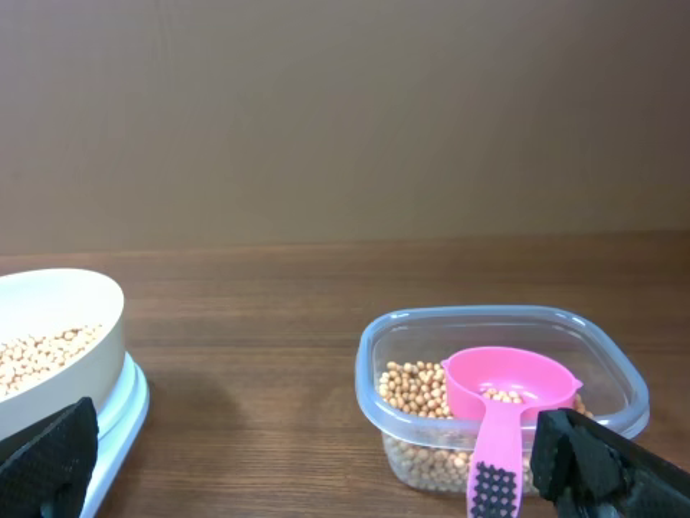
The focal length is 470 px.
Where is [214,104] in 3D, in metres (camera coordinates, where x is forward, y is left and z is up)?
(0.553, 0.157, 0.186)

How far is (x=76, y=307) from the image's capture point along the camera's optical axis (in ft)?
1.182

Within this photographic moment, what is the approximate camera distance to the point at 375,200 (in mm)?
607

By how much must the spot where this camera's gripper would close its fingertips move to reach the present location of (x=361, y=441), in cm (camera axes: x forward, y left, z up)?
(23.2, -1.6, -9.3)

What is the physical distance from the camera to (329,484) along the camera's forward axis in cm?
29.5

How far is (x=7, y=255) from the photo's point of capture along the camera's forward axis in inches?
25.44

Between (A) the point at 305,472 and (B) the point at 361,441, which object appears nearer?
(A) the point at 305,472

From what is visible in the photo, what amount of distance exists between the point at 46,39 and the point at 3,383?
0.415m

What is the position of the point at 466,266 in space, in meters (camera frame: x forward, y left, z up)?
(0.553, -0.141, -0.009)

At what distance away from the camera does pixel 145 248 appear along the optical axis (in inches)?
25.29

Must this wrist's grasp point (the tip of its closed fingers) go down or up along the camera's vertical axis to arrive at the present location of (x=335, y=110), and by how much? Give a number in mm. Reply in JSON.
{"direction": "up", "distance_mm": 212}

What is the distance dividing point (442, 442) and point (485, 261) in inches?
14.12

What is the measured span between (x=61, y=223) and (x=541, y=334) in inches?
24.27

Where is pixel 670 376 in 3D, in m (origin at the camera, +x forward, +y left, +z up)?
(0.375, -0.255, -0.092)

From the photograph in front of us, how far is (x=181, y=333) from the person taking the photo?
0.452 meters

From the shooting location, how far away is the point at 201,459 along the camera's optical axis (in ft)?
1.033

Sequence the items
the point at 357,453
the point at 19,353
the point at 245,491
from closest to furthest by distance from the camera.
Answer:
the point at 245,491
the point at 357,453
the point at 19,353

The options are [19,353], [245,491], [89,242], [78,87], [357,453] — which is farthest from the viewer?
[89,242]

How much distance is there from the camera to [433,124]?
0.562 metres

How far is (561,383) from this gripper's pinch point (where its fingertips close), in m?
0.236

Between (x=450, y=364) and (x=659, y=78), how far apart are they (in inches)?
18.17

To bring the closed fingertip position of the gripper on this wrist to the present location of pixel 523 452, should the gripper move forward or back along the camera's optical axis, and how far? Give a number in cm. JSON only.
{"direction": "forward", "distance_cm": 14.4}

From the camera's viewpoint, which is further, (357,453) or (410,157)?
(410,157)

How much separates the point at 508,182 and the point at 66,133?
56.1cm

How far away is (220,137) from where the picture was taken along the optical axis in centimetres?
57.1

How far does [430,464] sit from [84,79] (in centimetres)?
56.2

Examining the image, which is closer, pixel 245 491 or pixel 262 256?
pixel 245 491
